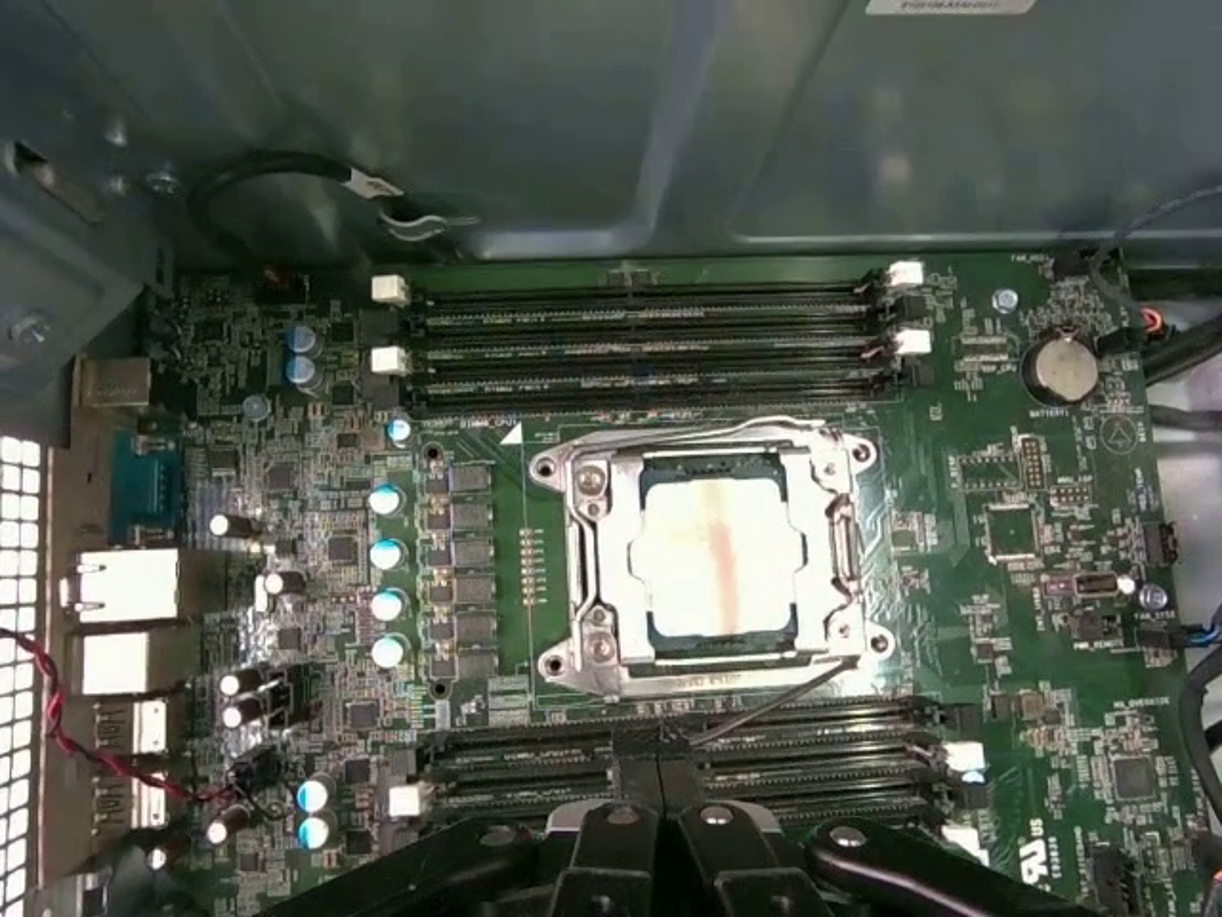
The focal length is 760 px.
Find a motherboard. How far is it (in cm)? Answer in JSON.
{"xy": [531, 511], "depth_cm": 21.8}
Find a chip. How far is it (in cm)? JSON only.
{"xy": [1135, 778], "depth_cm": 22.1}
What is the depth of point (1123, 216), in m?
0.224
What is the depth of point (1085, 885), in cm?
21.6
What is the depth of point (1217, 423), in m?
0.254
